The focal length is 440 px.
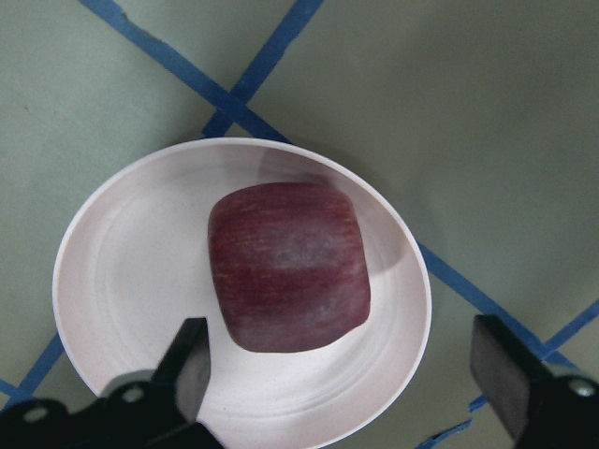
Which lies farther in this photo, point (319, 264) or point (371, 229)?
point (371, 229)

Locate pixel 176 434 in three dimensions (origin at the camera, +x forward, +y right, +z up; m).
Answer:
(0.079, -0.024, -0.038)

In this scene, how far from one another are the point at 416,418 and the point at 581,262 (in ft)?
0.476

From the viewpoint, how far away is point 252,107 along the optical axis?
0.216 m

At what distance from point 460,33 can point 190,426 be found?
7.87 inches

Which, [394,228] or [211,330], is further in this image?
[211,330]

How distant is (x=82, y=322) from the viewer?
23.8 cm

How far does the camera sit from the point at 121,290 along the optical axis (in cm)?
24.6

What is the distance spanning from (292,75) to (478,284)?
0.520 feet

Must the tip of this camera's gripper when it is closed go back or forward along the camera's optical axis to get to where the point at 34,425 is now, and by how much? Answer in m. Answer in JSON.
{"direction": "back", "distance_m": 0.070}

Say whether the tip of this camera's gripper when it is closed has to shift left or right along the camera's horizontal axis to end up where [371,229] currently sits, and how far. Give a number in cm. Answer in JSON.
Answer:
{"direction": "right", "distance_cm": 2.1}

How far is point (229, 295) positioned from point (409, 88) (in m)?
0.131

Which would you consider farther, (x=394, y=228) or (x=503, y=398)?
(x=394, y=228)

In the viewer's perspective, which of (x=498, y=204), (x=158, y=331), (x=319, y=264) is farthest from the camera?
(x=158, y=331)

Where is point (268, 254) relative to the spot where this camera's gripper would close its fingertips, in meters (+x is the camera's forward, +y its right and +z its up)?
(0.007, -0.026, 0.027)

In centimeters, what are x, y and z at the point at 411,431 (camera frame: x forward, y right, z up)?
(30.0, 7.1, -14.3)

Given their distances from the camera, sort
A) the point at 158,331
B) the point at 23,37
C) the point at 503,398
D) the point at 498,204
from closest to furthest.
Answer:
the point at 503,398 < the point at 23,37 < the point at 498,204 < the point at 158,331

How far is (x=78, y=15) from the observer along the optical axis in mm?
200

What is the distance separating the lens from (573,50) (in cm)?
20.7

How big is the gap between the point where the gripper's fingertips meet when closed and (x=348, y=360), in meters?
0.116

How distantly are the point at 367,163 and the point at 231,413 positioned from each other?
0.583 ft

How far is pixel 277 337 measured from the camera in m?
0.174

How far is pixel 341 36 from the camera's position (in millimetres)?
205

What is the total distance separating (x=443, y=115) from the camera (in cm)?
21.9

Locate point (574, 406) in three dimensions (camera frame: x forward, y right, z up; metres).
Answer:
(0.092, 0.056, -0.039)

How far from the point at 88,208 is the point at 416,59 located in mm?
170

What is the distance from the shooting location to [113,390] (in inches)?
3.89
